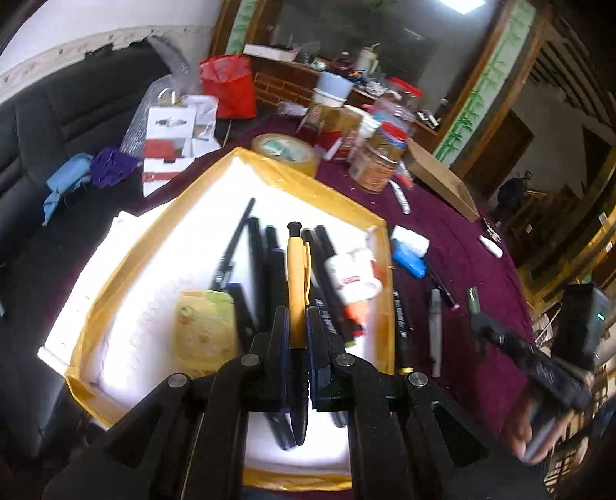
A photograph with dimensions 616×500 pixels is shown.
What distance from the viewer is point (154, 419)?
0.158 feet

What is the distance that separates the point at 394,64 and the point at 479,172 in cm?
396.2

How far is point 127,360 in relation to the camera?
0.427 feet

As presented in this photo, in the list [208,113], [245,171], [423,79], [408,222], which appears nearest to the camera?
[245,171]

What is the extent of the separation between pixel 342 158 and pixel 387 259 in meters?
0.28

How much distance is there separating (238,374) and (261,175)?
0.27m

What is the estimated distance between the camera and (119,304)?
0.474ft

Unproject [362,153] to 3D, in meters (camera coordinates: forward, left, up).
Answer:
(0.404, -0.123, 0.186)

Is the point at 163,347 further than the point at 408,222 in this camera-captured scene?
No

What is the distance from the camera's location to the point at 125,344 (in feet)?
0.45

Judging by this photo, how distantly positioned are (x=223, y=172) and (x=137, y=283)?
6.89 inches

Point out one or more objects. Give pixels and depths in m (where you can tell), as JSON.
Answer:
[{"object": "green marker", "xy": [474, 300], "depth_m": 0.174}, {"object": "yellow pen", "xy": [297, 285], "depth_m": 0.125}, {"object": "cardboard box", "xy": [443, 177]}, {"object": "tape roll", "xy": [287, 150], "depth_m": 0.353}, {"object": "black sofa", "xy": [58, 115]}, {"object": "red bag", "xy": [231, 85], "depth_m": 0.791}]

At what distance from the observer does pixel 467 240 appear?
1.635ft

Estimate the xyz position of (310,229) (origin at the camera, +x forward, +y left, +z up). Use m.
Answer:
(0.284, -0.017, 0.028)

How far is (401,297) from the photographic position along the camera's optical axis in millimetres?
279

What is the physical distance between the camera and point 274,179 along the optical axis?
0.30 metres

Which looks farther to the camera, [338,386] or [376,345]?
[376,345]

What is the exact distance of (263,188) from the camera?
1.004 feet
